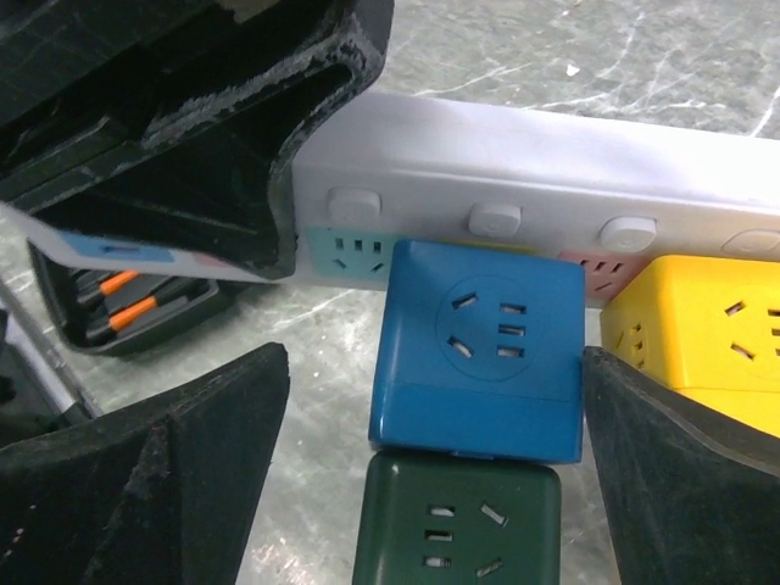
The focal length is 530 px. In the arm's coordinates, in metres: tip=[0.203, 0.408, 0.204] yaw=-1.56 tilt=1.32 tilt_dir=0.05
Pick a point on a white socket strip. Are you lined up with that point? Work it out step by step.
White socket strip: at (433, 170)
Spot straight below the gripper: (431, 356)
Error right in the picture ≈ 0.004 m
Error up in the picture ≈ 0.042 m
Picture right, in the arm's axes = (cos(yaw), sin(yaw)) = (cos(-1.56), sin(-1.56)) = (0.011, -1.000)
Picture up, in the arm's axes = (-sin(yaw), cos(yaw)) = (1.000, 0.011)
Move = error right * picture right + error up * picture up = 0.004 * (0.011, -1.000) + 0.042 * (1.000, 0.011) = (0.042, -0.004) m
New position = tip + move = (0.203, 0.408) + (0.042, -0.004) = (0.245, 0.404) m
Length of the move = sqrt(0.042^2 + (-0.004)^2) = 0.042 m
Lined up (within 0.02 m)? 0.042 >= 0.02, so no
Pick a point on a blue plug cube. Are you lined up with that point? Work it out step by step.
Blue plug cube: at (475, 396)
Spot straight below the gripper: (431, 356)
Error right in the picture ≈ 0.013 m
Error up in the picture ≈ -0.012 m
Picture right, in the arm's axes = (cos(yaw), sin(yaw)) = (cos(-1.56), sin(-1.56)) = (0.011, -1.000)
Picture up, in the arm's axes = (-sin(yaw), cos(yaw)) = (1.000, 0.011)
Move = error right * picture right + error up * picture up = 0.013 * (0.011, -1.000) + (-0.012) * (1.000, 0.011) = (-0.012, -0.013) m
New position = tip + move = (0.203, 0.408) + (-0.012, -0.013) = (0.191, 0.395) m
Length of the move = sqrt((-0.012)^2 + (-0.013)^2) = 0.018 m
Lined up (within 0.02 m)? 0.018 < 0.02, so yes
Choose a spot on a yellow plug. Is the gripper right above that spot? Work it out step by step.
Yellow plug: at (728, 328)
Spot straight below the gripper: (431, 356)
Error right in the picture ≈ 0.084 m
Error up in the picture ≈ 0.008 m
Picture right, in the arm's axes = (cos(yaw), sin(yaw)) = (cos(-1.56), sin(-1.56)) = (0.011, -1.000)
Picture up, in the arm's axes = (-sin(yaw), cos(yaw)) = (1.000, 0.011)
Move = error right * picture right + error up * picture up = 0.084 * (0.011, -1.000) + 0.008 * (1.000, 0.011) = (0.009, -0.084) m
New position = tip + move = (0.203, 0.408) + (0.009, -0.084) = (0.212, 0.324) m
Length of the move = sqrt(0.009^2 + (-0.084)^2) = 0.084 m
Lined up (within 0.02 m)? 0.084 >= 0.02, so no
